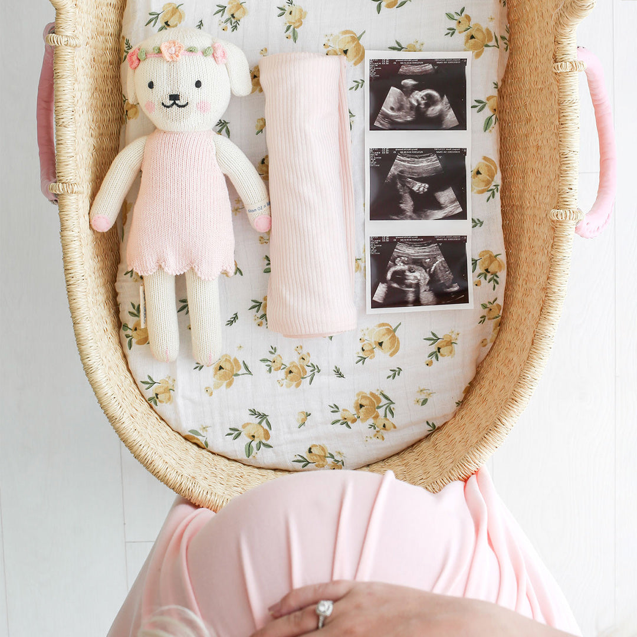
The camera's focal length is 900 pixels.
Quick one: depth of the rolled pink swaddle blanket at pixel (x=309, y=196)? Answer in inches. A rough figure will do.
35 in
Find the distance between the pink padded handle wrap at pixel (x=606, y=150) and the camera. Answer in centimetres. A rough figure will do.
87 cm
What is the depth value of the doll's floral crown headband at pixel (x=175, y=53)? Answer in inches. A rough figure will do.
34 in
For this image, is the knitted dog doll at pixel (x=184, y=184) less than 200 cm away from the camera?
Yes
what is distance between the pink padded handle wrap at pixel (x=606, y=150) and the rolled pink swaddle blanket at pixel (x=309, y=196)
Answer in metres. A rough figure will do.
0.29 m
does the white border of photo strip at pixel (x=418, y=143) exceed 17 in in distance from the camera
Yes
